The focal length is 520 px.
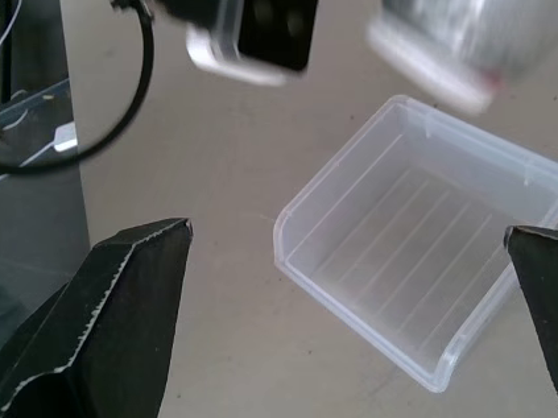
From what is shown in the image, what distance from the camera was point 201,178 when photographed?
0.336 m

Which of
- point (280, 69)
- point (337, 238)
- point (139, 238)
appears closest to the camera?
point (139, 238)

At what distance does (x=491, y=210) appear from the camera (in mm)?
264

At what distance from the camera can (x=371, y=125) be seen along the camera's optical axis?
26.2 cm

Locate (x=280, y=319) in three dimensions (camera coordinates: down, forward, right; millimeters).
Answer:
(57, 272, 1)

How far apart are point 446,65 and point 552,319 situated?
8.4 cm

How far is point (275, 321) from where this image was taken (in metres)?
0.272

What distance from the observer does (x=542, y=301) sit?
0.089 metres

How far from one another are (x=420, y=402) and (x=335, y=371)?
0.041 metres

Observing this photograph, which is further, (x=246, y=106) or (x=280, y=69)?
(x=246, y=106)

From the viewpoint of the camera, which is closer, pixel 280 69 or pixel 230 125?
pixel 280 69

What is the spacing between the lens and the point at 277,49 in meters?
0.203

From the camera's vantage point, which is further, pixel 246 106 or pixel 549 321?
pixel 246 106

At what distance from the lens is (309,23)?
0.207 metres

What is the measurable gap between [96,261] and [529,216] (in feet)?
0.762

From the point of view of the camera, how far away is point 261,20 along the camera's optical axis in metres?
0.195

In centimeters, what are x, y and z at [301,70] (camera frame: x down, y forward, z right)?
(-5.8, 21.5, 1.0)

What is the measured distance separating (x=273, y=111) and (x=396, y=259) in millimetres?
134

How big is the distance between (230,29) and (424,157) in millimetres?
145

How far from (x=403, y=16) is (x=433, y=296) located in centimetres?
14.8

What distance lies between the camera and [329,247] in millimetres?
281

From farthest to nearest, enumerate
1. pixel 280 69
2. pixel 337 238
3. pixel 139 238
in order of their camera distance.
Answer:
pixel 337 238 > pixel 280 69 > pixel 139 238

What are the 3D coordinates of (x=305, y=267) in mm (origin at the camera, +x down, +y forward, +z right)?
(30, 273, 14)
